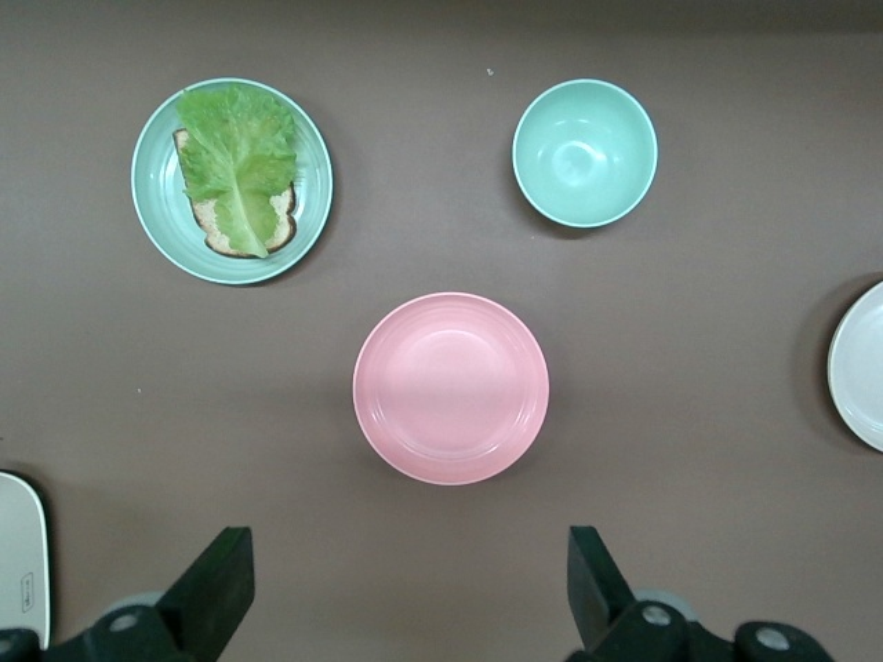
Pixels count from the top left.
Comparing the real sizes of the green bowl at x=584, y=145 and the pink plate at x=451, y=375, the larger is the pink plate.
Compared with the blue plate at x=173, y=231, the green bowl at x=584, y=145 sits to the right in the photo.
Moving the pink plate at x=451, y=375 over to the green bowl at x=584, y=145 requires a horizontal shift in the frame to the right.
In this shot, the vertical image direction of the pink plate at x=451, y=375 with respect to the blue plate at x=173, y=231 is down.
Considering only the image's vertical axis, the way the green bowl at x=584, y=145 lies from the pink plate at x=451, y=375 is up.
